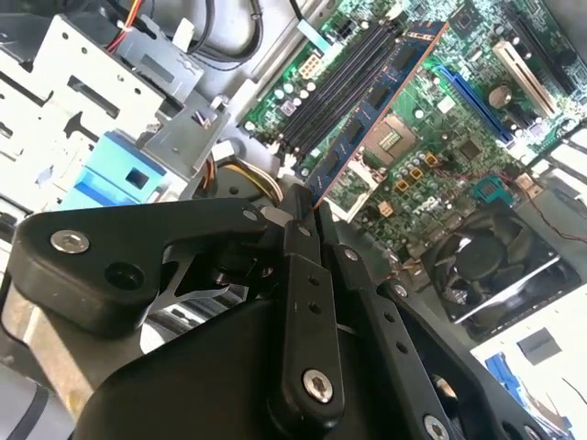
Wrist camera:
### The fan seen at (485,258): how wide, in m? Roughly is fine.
0.09

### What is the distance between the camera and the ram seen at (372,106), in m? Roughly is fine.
0.15

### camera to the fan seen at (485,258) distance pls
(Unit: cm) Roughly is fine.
30

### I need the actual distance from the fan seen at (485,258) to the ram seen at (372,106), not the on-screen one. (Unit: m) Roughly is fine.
0.21

